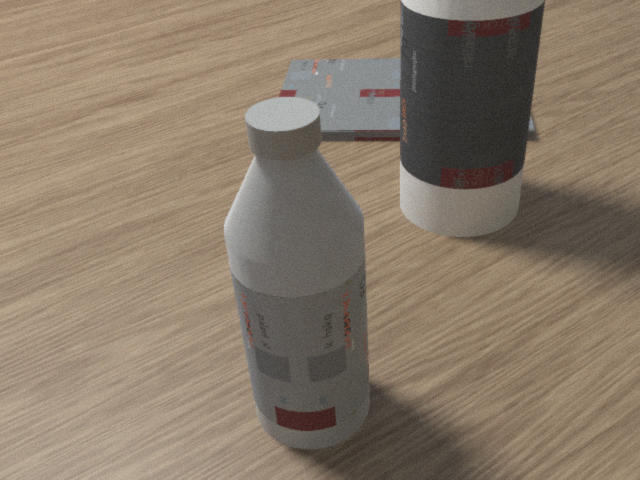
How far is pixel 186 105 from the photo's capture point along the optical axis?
0.695m

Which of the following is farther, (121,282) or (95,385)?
(121,282)

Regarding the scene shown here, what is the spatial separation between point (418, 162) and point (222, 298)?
16.0 centimetres

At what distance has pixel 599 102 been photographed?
2.114 feet

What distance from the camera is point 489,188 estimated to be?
0.473m

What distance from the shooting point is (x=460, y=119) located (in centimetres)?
44.2

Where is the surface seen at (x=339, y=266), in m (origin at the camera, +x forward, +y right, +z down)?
(0.297, 0.008, 0.011)

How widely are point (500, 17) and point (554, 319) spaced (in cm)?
18.1

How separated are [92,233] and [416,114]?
25.6cm

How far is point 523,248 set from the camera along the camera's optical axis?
0.481 m

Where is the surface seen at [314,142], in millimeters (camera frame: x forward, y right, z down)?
(279, -2, -39)

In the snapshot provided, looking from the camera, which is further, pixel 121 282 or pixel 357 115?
pixel 357 115

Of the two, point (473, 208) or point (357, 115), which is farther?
point (357, 115)

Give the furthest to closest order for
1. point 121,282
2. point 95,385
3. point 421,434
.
point 121,282
point 95,385
point 421,434

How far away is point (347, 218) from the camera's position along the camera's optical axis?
29.7cm

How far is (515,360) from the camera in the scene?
40.0 centimetres

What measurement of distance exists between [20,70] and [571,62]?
23.66 inches

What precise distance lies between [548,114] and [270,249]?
1.403 ft

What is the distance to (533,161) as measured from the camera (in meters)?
0.570

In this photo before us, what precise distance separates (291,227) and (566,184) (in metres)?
0.327

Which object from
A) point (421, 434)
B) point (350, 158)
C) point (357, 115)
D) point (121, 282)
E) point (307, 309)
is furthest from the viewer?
point (357, 115)

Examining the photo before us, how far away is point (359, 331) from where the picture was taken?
33.2cm

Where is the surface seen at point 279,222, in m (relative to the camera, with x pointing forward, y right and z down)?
(0.285, -0.016, -0.007)
